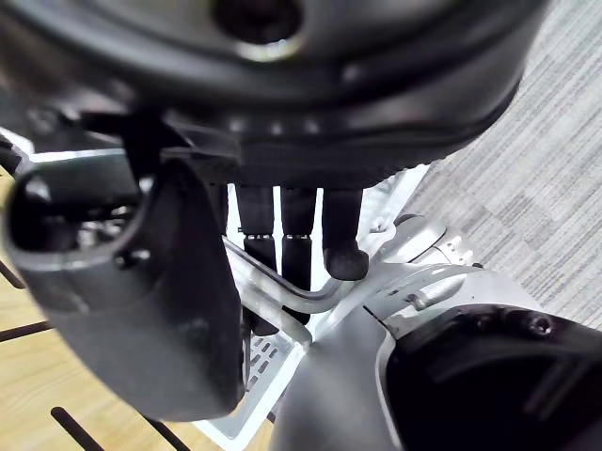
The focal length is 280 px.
camera to pixel [525, 156] longer than camera to the handle bar at [314, 299]?
yes
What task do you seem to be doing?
Holding a white basket by its handle
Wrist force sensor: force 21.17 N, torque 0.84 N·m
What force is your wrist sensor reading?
21.17 N
How do pixel [335, 290] and pixel [524, 212] compare, which is closer to the camera?
pixel [335, 290]
I need to know if pixel [270, 330] is closer than 8 cm to the camera.
no
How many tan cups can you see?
None
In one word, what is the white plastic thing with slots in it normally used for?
Carrying
